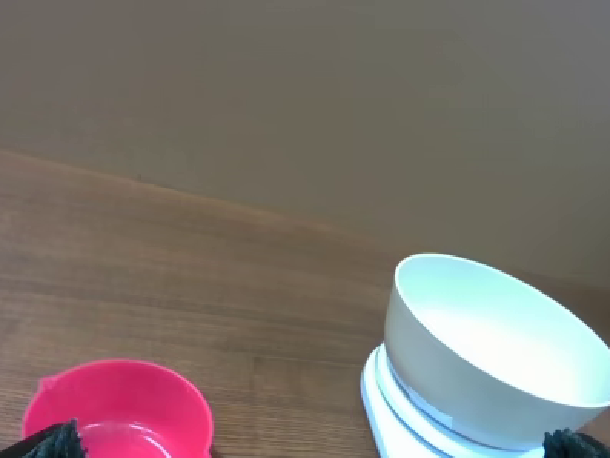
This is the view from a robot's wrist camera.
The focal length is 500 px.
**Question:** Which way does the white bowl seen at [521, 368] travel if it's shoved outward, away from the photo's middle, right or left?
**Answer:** right

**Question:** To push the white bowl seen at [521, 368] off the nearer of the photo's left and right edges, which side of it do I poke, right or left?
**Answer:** left

